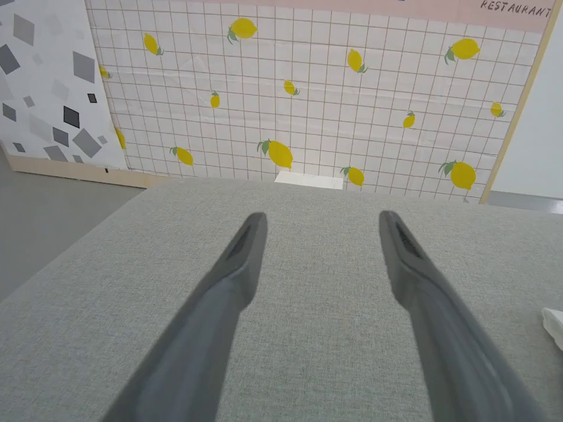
[request] Nearer to camera: pixel 162,272, or pixel 556,187? Use a full sentence.
[reply] Between pixel 162,272 and pixel 556,187, the one that comes first in depth is pixel 162,272.
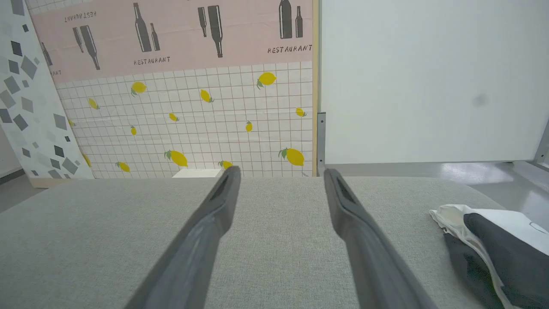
[request] Nearer to camera: pixel 446,155, or the garment at 497,249? Use a full sentence.
[reply] Between pixel 446,155 and the garment at 497,249, the one that comes first in depth is the garment at 497,249.
